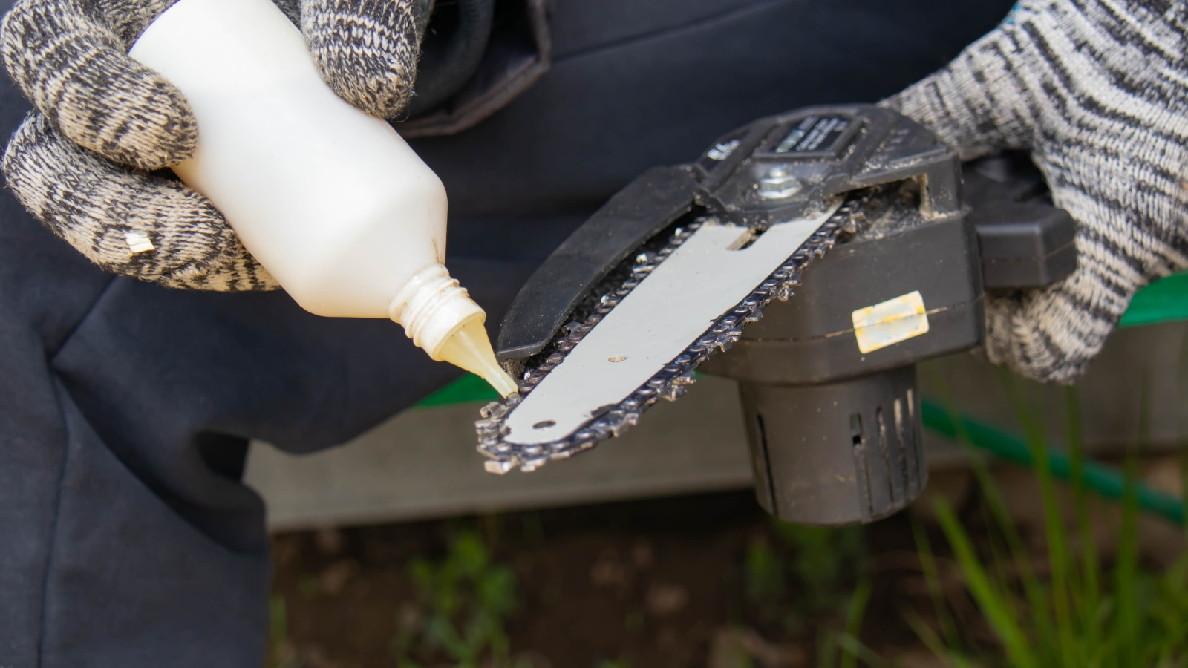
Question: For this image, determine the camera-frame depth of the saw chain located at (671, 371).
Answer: 29.5 centimetres

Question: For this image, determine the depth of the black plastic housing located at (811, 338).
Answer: 36.7 centimetres

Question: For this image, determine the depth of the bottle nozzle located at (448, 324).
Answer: 32.2 centimetres

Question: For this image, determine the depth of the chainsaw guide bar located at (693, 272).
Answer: 34.8 centimetres

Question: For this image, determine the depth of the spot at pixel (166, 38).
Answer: 33.4 centimetres

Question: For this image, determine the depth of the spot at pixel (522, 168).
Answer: 48.4 centimetres

